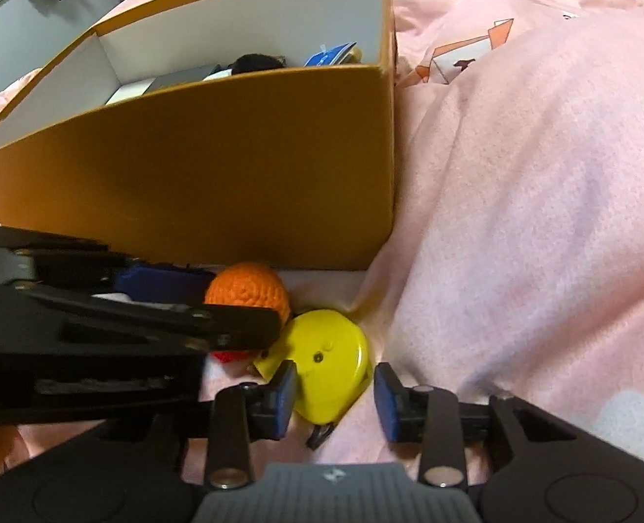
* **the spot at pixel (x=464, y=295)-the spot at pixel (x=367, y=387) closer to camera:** the spot at pixel (x=464, y=295)
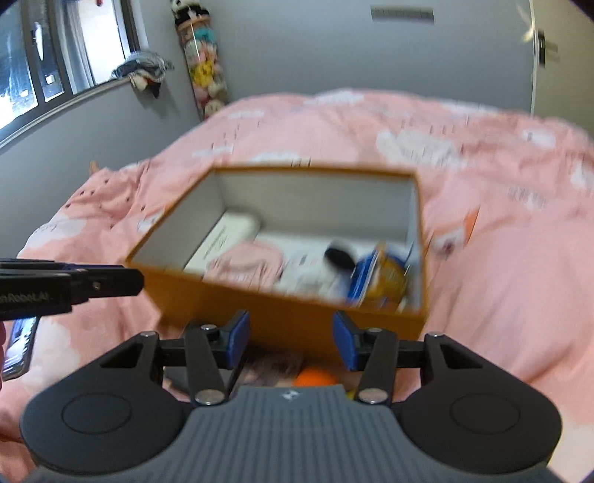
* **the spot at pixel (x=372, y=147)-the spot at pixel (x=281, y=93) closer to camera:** the spot at pixel (x=372, y=147)
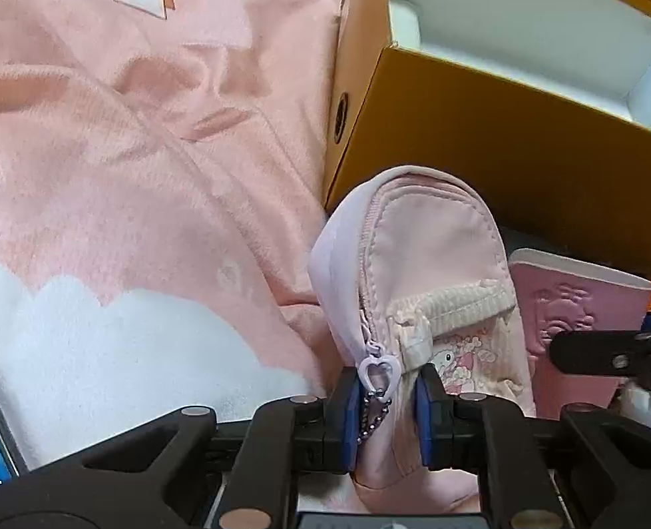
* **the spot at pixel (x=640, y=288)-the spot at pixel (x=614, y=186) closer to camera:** the spot at pixel (x=640, y=288)
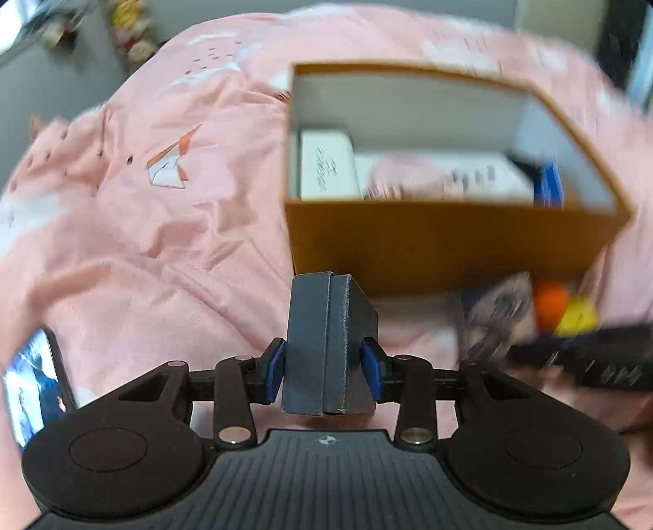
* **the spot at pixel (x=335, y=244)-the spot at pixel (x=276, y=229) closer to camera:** the spot at pixel (x=335, y=244)
